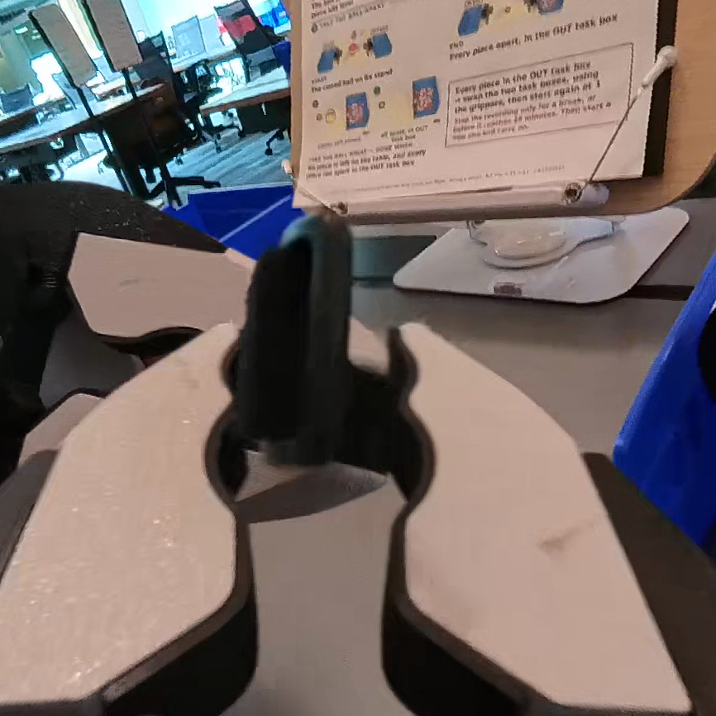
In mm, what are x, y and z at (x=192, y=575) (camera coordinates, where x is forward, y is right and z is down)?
(74, -19, 24)

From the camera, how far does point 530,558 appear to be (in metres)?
0.079

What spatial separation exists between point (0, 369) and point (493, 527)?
13.7 centimetres

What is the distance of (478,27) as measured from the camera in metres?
0.478

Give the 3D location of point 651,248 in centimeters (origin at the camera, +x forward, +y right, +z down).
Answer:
(55.7, 23.4, -8.9)

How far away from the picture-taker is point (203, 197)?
2.533ft

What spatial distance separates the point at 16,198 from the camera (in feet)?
0.575

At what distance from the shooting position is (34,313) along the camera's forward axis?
172 mm

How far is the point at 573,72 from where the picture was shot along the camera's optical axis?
17.41 inches

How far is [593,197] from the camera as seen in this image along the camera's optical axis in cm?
43.6

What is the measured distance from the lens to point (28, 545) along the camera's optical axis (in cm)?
7.6

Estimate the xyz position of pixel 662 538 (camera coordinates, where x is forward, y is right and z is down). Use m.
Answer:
(0.082, 0.036, 0.022)

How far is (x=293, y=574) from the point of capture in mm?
365
